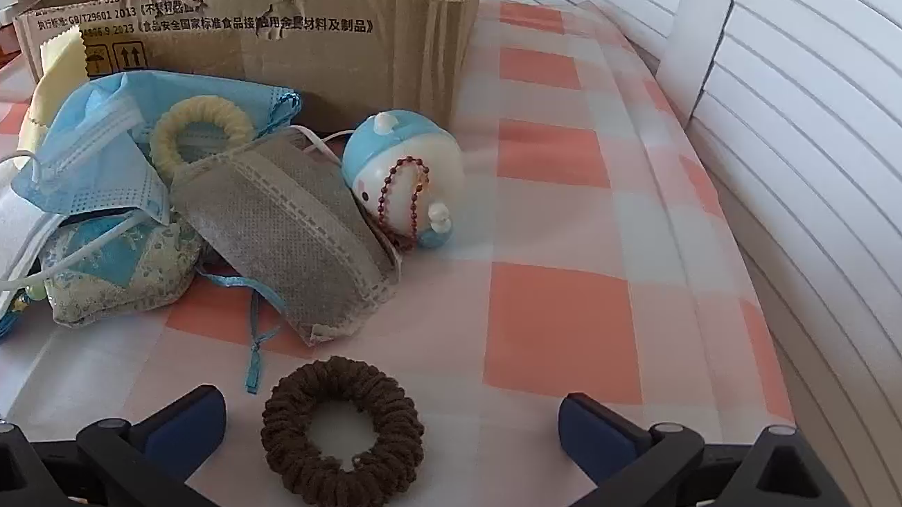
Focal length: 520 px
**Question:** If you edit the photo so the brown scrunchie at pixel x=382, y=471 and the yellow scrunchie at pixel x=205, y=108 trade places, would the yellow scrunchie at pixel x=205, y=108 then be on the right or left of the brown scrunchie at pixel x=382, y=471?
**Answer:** right

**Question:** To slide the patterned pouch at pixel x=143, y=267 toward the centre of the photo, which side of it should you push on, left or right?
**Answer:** left

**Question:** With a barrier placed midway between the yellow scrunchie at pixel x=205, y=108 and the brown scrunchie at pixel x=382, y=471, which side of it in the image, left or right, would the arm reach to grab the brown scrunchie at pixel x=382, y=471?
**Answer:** right

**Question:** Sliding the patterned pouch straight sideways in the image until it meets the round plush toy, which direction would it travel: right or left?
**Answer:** right

